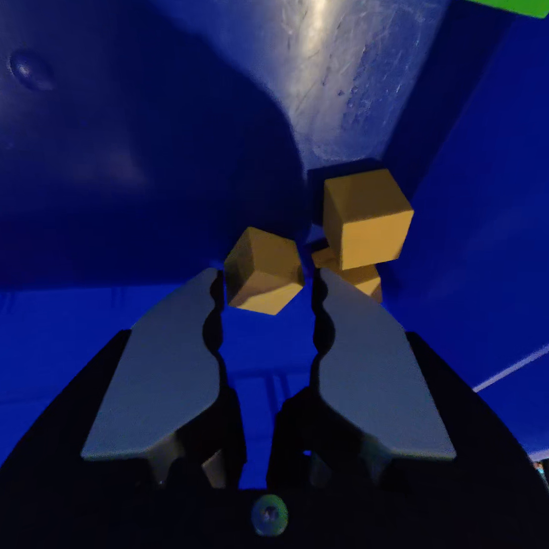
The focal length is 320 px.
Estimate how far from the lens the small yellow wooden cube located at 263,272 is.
12.4 centimetres.
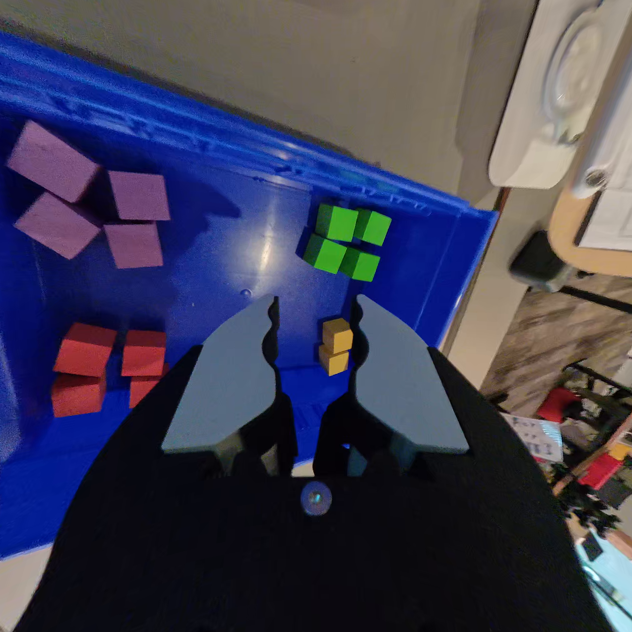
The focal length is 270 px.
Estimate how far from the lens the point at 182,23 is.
14.9 centimetres.
